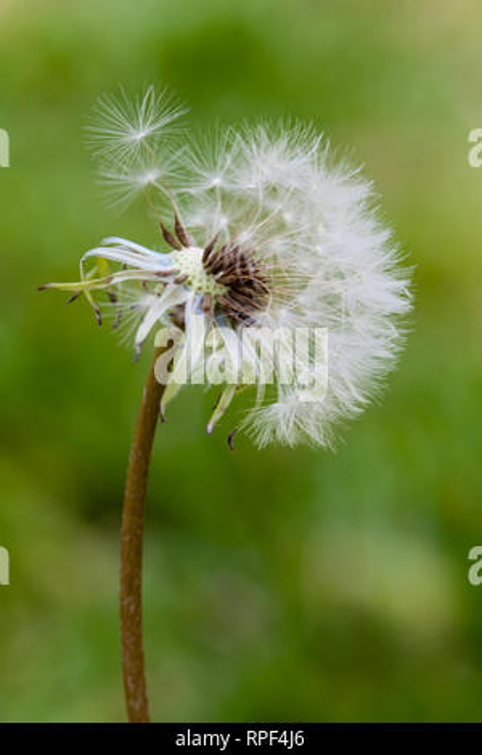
Question: What distance is the flower head center from the camera at?
Answer: It's about 17.2 cm away.

Question: What is the distance between the dandelion stem at pixel 137,550 and the flower head center at pixel 196,272, measured point to point?
Answer: It comes to 3.2 cm.

